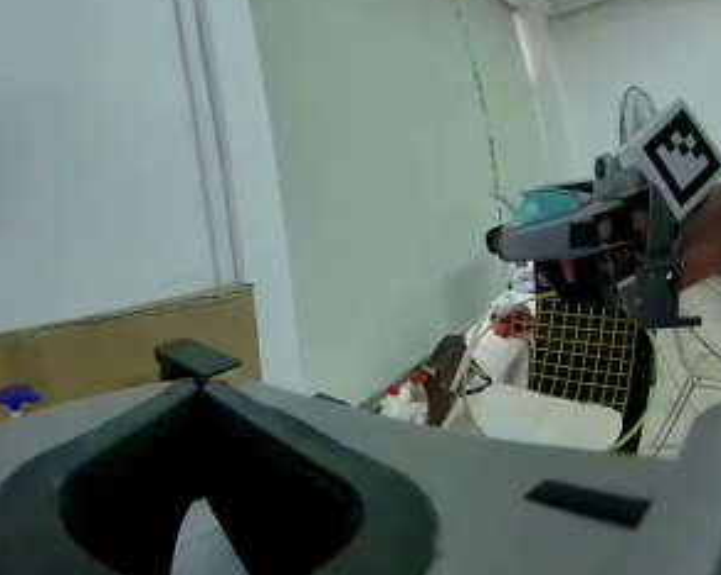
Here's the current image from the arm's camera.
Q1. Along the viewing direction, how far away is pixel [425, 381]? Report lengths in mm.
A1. 1177

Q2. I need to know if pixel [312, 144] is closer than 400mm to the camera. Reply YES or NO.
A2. NO

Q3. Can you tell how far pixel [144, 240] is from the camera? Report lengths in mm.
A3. 420

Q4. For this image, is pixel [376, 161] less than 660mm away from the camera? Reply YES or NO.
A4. NO

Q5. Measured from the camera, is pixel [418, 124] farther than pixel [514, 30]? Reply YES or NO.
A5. NO

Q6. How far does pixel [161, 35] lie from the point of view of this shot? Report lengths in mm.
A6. 402

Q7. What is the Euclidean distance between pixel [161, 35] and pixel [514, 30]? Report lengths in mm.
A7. 3679

